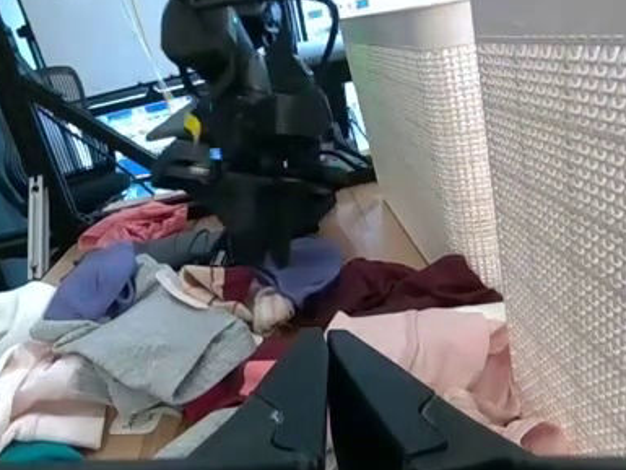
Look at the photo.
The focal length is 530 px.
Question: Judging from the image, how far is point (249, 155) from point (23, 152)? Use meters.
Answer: approximately 0.435 meters

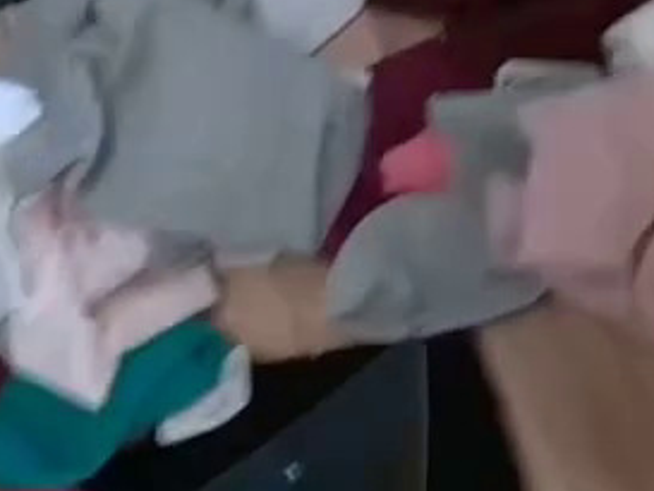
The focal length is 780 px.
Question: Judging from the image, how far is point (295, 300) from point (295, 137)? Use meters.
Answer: approximately 0.082 meters

